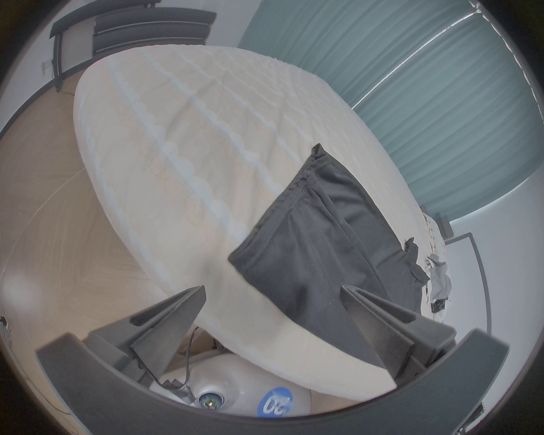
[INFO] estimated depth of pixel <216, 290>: 11.1 cm
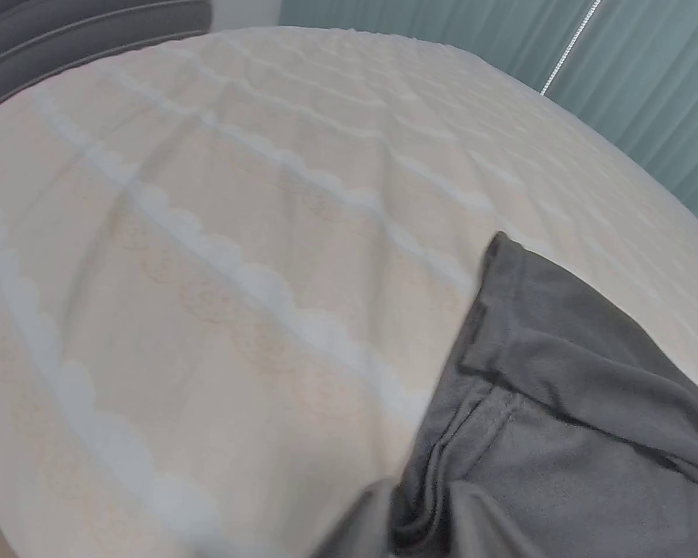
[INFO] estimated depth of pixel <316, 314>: 12.1 cm
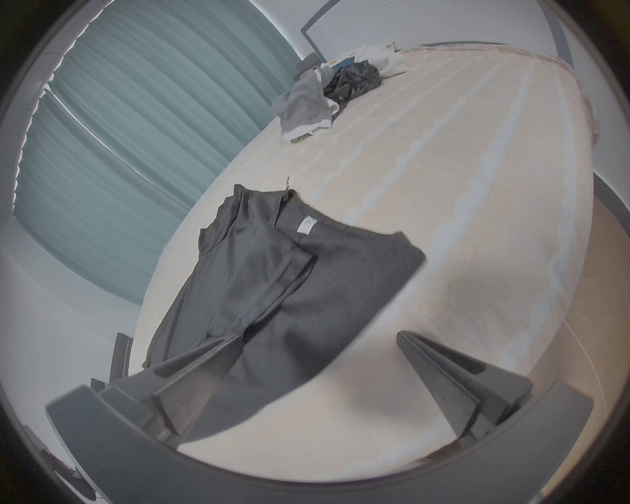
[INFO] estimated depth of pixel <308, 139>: 33.0 cm
